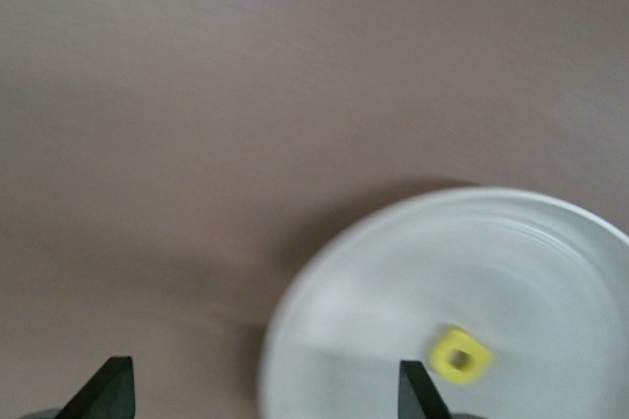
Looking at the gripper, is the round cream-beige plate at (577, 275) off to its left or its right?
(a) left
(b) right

(b) right

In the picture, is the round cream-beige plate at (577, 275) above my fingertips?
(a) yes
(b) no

(a) yes

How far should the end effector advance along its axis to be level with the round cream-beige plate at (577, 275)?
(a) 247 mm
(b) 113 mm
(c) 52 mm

(c) 52 mm

